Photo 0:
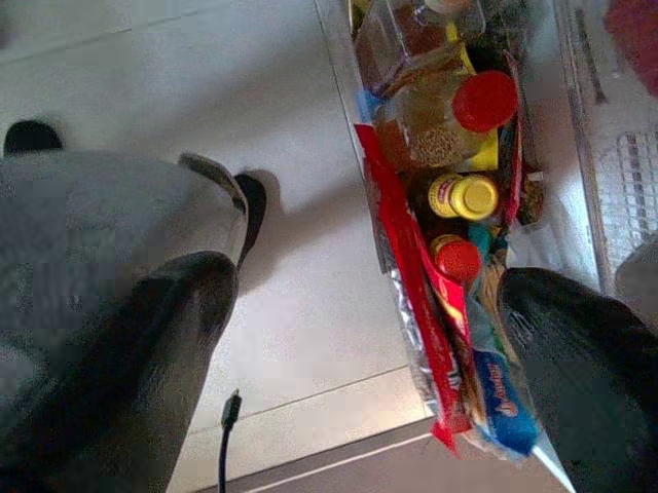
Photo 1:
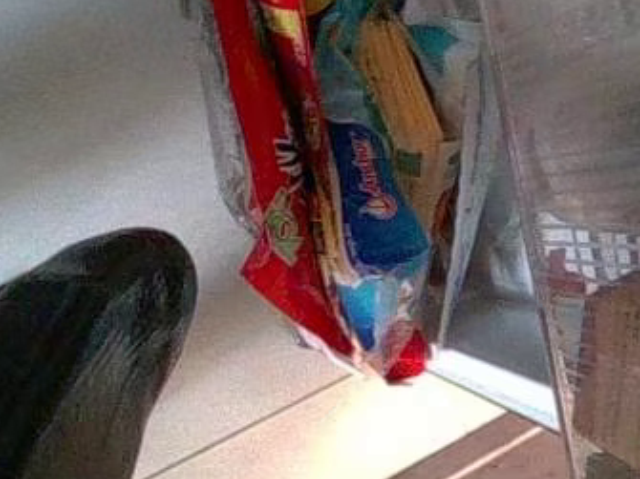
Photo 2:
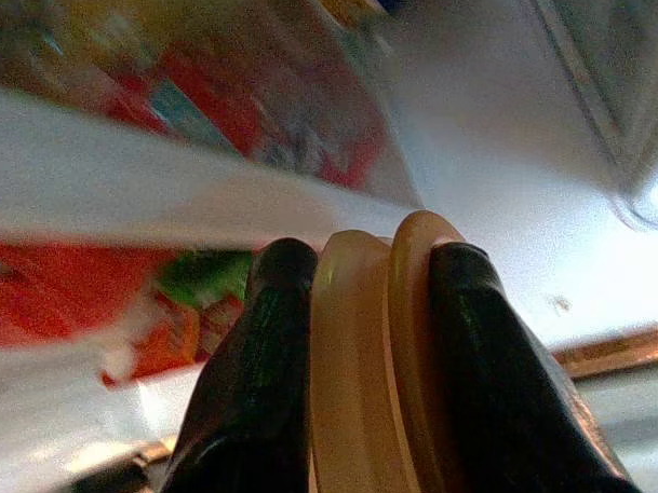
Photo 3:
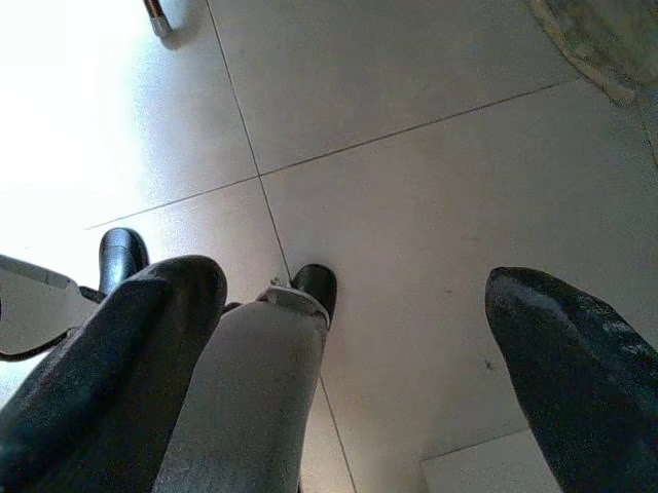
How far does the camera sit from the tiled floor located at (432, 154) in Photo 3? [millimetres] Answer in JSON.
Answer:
{"estimate_mm": 623}
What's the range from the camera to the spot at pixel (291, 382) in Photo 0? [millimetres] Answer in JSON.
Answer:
{"estimate_mm": 694}
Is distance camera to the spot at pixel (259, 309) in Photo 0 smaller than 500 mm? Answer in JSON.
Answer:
{"estimate": false}
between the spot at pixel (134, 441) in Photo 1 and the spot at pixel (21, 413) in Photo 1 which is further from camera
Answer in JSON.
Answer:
{"estimate": "spot at pixel (134, 441) in Photo 1"}
